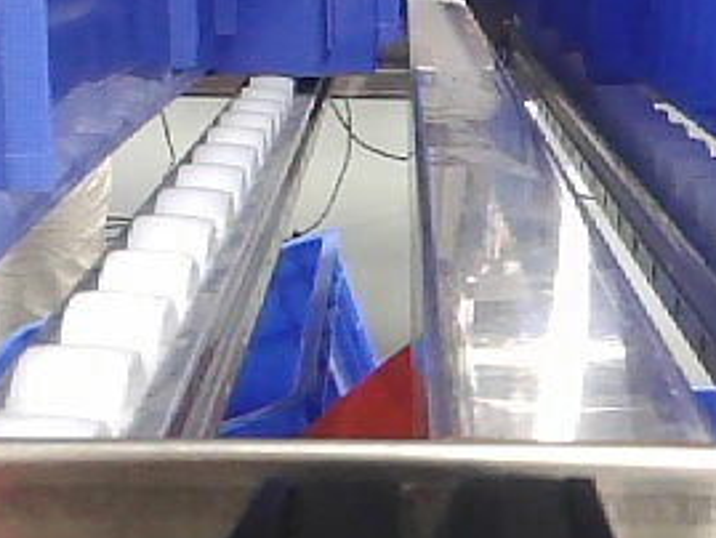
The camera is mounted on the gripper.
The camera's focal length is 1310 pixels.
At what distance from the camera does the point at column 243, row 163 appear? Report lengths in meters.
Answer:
Roughly 0.511 m.
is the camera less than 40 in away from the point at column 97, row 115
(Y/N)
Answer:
Y.
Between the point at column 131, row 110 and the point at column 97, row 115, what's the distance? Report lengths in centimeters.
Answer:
Roughly 4.3 cm.
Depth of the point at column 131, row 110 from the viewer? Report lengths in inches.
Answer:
Roughly 19.3 in.
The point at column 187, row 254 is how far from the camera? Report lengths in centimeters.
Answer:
Roughly 38.3 cm.
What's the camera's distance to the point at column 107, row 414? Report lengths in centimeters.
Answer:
Roughly 26.8 cm.
